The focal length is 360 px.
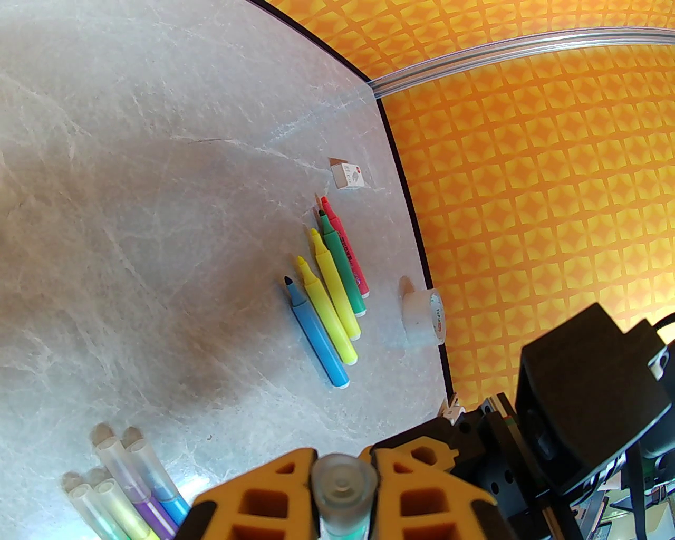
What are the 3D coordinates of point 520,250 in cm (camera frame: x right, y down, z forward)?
(38.3, -6.9, 65.9)

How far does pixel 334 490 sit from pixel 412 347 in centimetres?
50.0

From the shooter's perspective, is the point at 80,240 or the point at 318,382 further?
the point at 318,382

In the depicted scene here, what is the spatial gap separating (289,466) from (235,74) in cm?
33.5

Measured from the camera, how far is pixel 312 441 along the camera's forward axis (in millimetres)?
290

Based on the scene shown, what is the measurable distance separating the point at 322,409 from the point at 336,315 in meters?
0.089

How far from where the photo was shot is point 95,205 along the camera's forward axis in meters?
0.160

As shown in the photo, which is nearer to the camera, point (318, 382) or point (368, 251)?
point (318, 382)

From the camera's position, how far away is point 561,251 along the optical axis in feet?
2.020

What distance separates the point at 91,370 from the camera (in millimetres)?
144

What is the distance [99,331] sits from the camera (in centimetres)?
15.3

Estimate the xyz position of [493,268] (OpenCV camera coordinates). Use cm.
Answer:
(33.2, -3.3, 69.2)

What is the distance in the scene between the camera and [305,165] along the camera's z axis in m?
0.367

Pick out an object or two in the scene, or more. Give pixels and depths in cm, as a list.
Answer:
- small white box [348,174]: 42.5 cm
- tape roll [425,318]: 51.2 cm

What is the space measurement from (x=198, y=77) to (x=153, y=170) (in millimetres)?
108

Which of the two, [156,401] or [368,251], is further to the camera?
[368,251]

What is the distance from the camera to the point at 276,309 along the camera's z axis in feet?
0.935

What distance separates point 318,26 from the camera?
46.6cm
